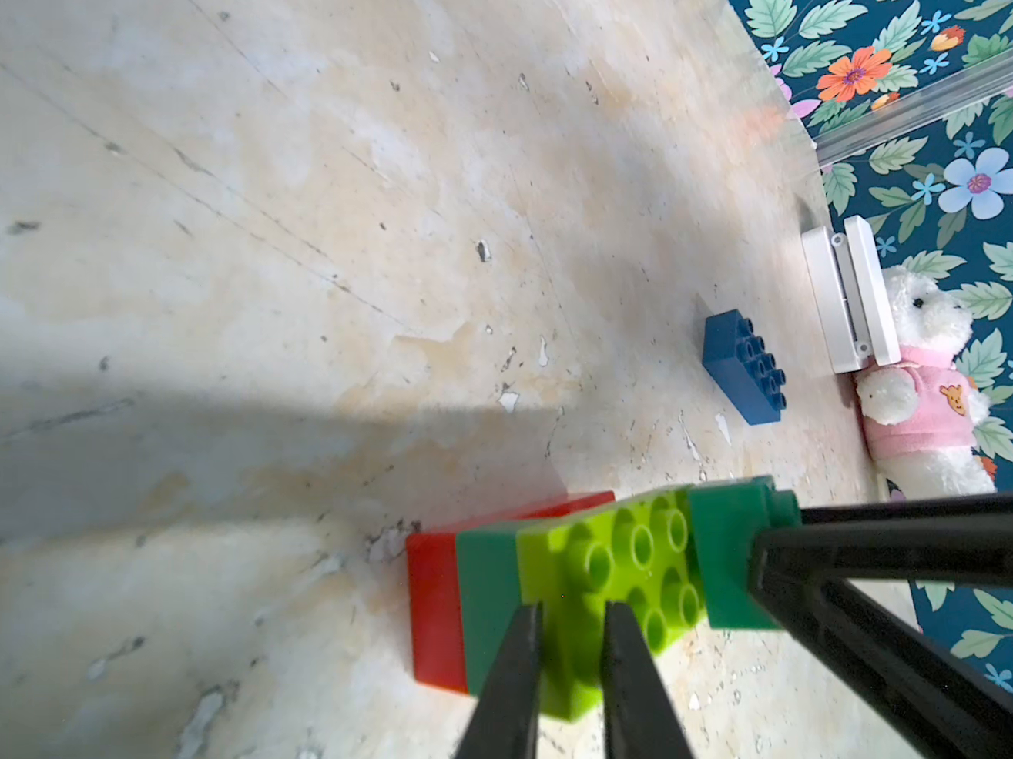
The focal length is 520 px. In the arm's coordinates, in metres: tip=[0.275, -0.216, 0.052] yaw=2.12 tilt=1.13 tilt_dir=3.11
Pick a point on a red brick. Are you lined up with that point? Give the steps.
Red brick: pixel (437, 609)
Spot straight below the gripper: (577, 629)
Gap right in the picture ~ -0.009 m
Gap up in the picture ~ 0.002 m
Picture right, in the arm's axes = (cos(yaw), sin(yaw)) = (cos(2.12), sin(2.12)) = (-0.522, 0.853)
Picture up, in the arm's axes = (-sin(yaw), cos(yaw)) = (-0.853, -0.522)
Move = gap right * picture right + gap up * picture up = -0.009 * (-0.522, 0.853) + 0.002 * (-0.853, -0.522) = (0.003, -0.009) m
Target = tip + move = (0.275, -0.216) + (0.003, -0.009) = (0.278, -0.225) m
Distance to move = sqrt(0.003**2 + (-0.009)**2) = 0.009 m
Lined up (within 0.02 m)? 0.009 < 0.02, so yes
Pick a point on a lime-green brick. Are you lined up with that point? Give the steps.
Lime-green brick: pixel (632, 560)
Spot straight below the gripper: (577, 629)
Gap right in the picture ~ 0.004 m
Gap up in the picture ~ 0.010 m
Picture right, in the arm's axes = (cos(yaw), sin(yaw)) = (cos(2.12), sin(2.12)) = (-0.522, 0.853)
Picture up, in the arm's axes = (-sin(yaw), cos(yaw)) = (-0.853, -0.522)
Move = gap right * picture right + gap up * picture up = 0.004 * (-0.522, 0.853) + 0.010 * (-0.853, -0.522) = (-0.011, -0.002) m
Target = tip + move = (0.275, -0.216) + (-0.011, -0.002) = (0.264, -0.218) m
Distance to move = sqrt((-0.011)**2 + (-0.002)**2) = 0.011 m
Lined up (within 0.02 m)? 0.011 < 0.02, so yes
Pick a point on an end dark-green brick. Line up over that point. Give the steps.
End dark-green brick: pixel (724, 560)
Spot straight below the gripper: (577, 629)
Gap right in the picture ~ 0.036 m
Gap up in the picture ~ 0.011 m
Picture right, in the arm's axes = (cos(yaw), sin(yaw)) = (cos(2.12), sin(2.12)) = (-0.522, 0.853)
Picture up, in the arm's axes = (-sin(yaw), cos(yaw)) = (-0.853, -0.522)
Move = gap right * picture right + gap up * picture up = 0.036 * (-0.522, 0.853) + 0.011 * (-0.853, -0.522) = (-0.028, 0.025) m
Target = tip + move = (0.275, -0.216) + (-0.028, 0.025) = (0.247, -0.191) m
Distance to move = sqrt((-0.028)**2 + 0.025**2) = 0.038 m
Lined up before moving (within 0.02 m)? 0.038 >= 0.02, so no
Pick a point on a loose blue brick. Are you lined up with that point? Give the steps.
Loose blue brick: pixel (741, 367)
Spot straight below the gripper: (577, 629)
Gap right in the picture ~ 0.155 m
Gap up in the picture ~ 0.094 m
Picture right, in the arm's axes = (cos(yaw), sin(yaw)) = (cos(2.12), sin(2.12)) = (-0.522, 0.853)
Picture up, in the arm's axes = (-sin(yaw), cos(yaw)) = (-0.853, -0.522)
Move = gap right * picture right + gap up * picture up = 0.155 * (-0.522, 0.853) + 0.094 * (-0.853, -0.522) = (-0.161, 0.083) m
Target = tip + move = (0.275, -0.216) + (-0.161, 0.083) = (0.114, -0.133) m
Distance to move = sqrt((-0.161)**2 + 0.083**2) = 0.181 m
Lined up (within 0.02 m)? 0.181 >= 0.02, so no
